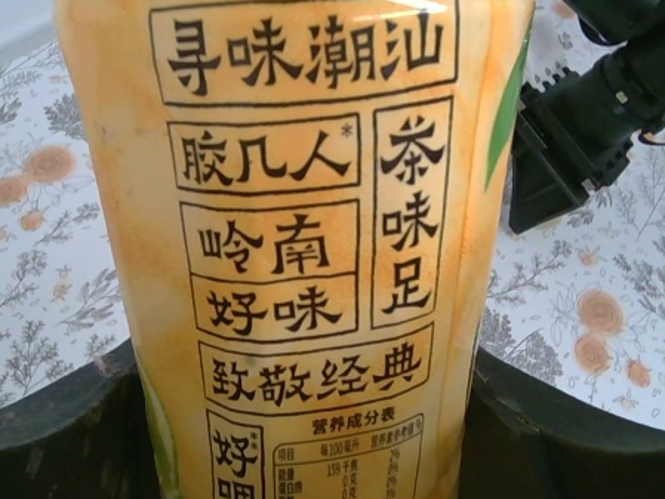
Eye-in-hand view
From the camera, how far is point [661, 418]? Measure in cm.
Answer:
45.8
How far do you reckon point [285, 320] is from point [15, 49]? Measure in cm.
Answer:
61.1
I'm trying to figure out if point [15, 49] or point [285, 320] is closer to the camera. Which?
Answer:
point [285, 320]
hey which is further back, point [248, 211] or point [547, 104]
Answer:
point [547, 104]
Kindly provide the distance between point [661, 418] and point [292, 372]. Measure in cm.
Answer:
47.0
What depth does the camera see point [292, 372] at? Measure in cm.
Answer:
8.2
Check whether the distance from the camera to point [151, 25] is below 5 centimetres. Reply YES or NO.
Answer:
NO.
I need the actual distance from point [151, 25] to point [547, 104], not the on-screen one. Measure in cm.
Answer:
42.4
